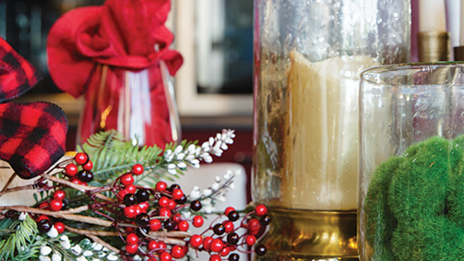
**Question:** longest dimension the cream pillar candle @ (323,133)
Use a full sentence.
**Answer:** Taking its longest dimension, the cream pillar candle @ (323,133) measures about 13.7 cm.

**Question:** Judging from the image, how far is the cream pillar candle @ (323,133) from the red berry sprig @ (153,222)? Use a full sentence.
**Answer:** As the crow flies, the cream pillar candle @ (323,133) to the red berry sprig @ (153,222) is 17.4 cm.

